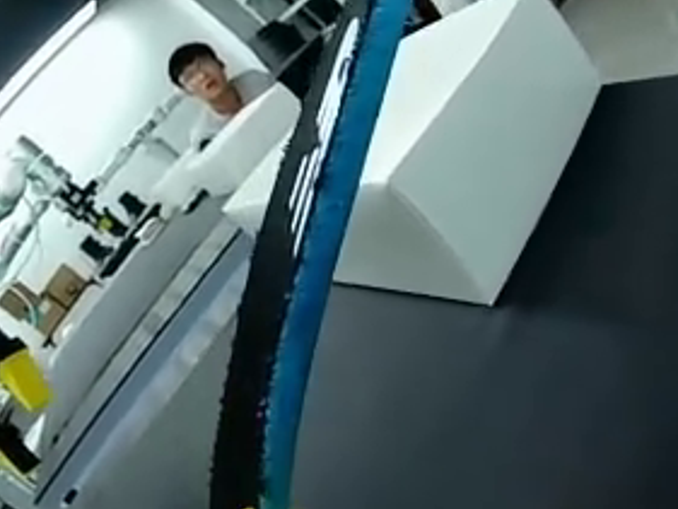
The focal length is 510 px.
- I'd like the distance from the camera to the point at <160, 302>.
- 125.8 cm
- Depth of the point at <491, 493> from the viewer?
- 27.7 cm
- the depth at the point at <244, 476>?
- 11.1 cm
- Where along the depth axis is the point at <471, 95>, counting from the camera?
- 37.3 cm
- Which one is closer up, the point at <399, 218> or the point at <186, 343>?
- The point at <399, 218>
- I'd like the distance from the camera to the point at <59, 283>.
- 385.7 cm
